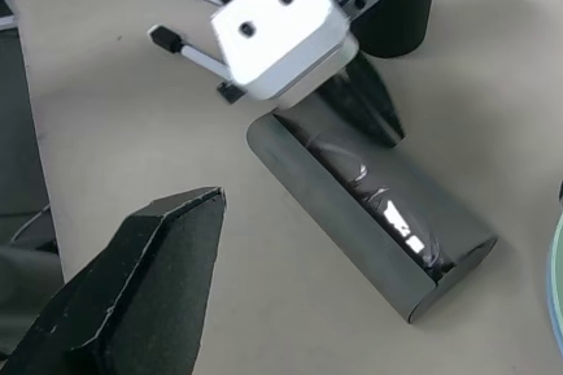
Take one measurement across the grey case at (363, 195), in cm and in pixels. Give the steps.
True span ≈ 6.8 cm
Edges: (324, 231), (407, 156)
Apparent span = √((407 - 324)² + (231 - 156)²) = 112 px
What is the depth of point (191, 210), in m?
0.09
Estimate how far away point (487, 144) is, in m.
0.33
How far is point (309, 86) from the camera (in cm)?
21.7
